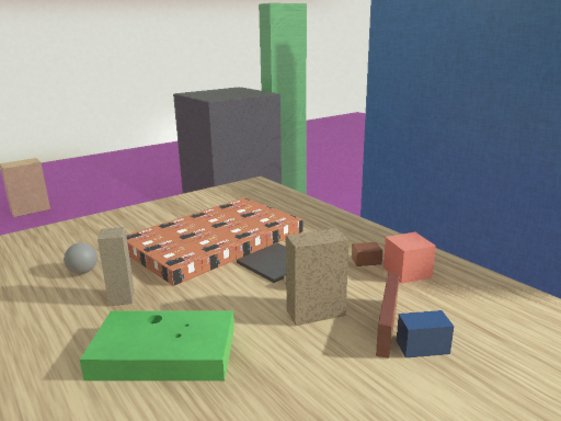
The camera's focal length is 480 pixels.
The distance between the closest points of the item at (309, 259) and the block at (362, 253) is 4 inches.
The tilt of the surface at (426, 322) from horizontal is 2 degrees.
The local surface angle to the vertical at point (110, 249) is 0 degrees.
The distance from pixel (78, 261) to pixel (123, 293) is 4 inches.
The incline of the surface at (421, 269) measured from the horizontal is 90 degrees.
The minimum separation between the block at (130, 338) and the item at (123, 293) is 2 inches.
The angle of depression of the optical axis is 21 degrees.
